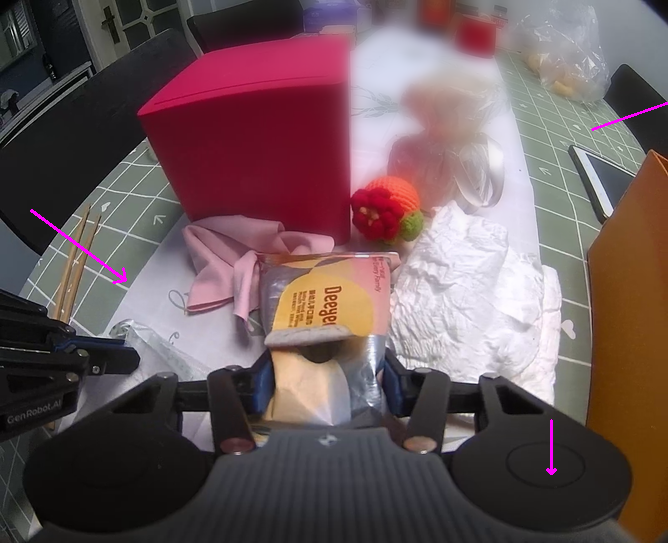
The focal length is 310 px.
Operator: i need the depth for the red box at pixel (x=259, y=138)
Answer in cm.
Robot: Approx. 14.7 centimeters.
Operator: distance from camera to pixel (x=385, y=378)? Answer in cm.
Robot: Approx. 11.3 centimeters.
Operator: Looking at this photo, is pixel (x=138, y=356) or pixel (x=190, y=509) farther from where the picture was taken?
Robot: Pixel (x=138, y=356).
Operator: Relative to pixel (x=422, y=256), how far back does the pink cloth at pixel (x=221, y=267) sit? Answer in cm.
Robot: Approx. 2.7 centimeters.
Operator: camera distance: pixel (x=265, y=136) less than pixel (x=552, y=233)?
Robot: Yes.
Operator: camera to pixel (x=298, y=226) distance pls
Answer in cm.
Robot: Approx. 20.0 centimeters.
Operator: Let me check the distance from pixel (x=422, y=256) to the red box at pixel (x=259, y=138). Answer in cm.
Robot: Approx. 10.7 centimeters.
